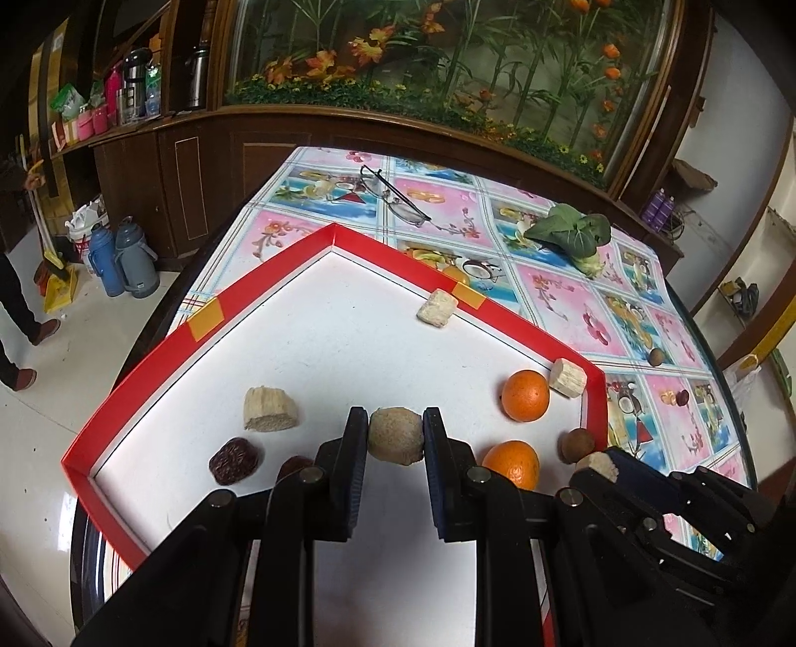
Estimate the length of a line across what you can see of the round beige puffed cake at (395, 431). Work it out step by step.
Physical span ≈ 2.2 cm
Edge pixels: (395, 407), (395, 464)
Span in the image = 464 - 407 = 57 px
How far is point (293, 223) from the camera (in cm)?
26.3
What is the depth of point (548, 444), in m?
0.174
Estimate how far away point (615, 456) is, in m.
0.113
